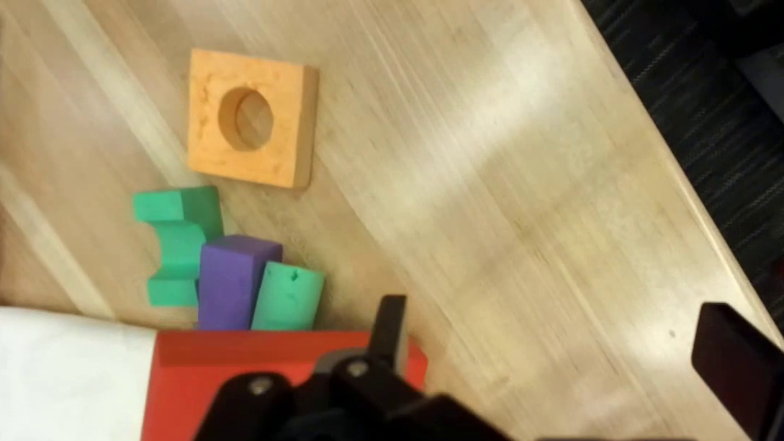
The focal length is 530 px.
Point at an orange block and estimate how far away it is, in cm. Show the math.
Pixel: (230, 76)
Endpoints: (189, 112), (314, 125)
Apparent span = √((314 - 189)² + (125 - 112)²) = 126 px
Actual span ≈ 7.9 cm
Depth = focal length · actual span / apparent span = 530 · 7.9 / 126 = 33.2 cm
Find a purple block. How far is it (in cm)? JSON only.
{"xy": [237, 254], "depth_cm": 32.8}
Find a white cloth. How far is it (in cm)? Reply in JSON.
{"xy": [73, 359], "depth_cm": 38.5}
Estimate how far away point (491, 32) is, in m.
0.311
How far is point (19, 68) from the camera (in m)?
0.370
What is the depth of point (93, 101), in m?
0.366
